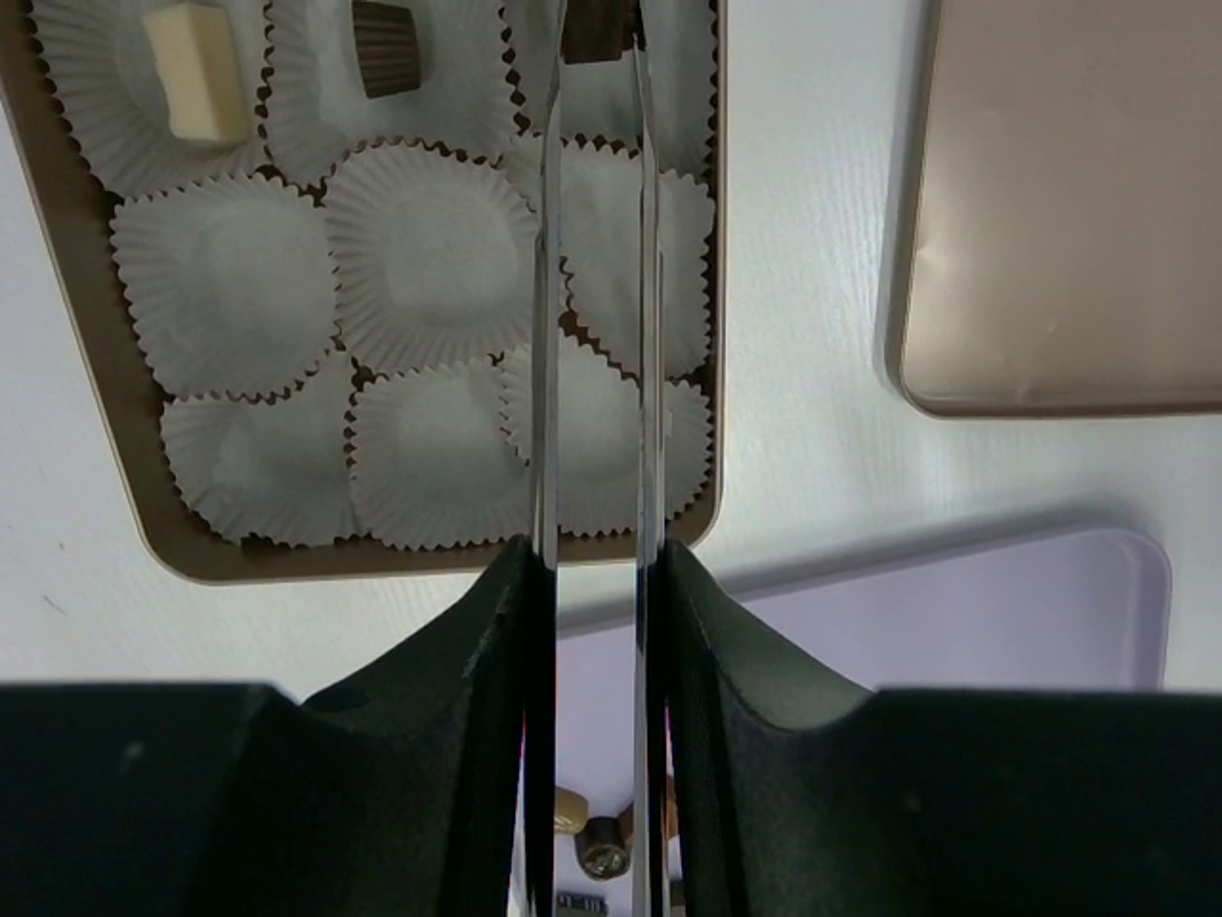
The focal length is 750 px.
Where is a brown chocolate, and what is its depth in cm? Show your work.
Location: (388, 48)
Edge pixels: (358, 50), (417, 42)
Span in pixels = sqrt((417 - 358)^2 + (50 - 42)^2) = 60 px
True span: about 1.7 cm
Depth = focal length * true span / span in pixels = 750 * 1.7 / 60 = 21.2 cm
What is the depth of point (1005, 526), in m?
0.308
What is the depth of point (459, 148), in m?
0.216
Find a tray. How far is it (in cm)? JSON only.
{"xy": [73, 209], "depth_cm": 21.0}
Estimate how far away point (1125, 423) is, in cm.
29.3
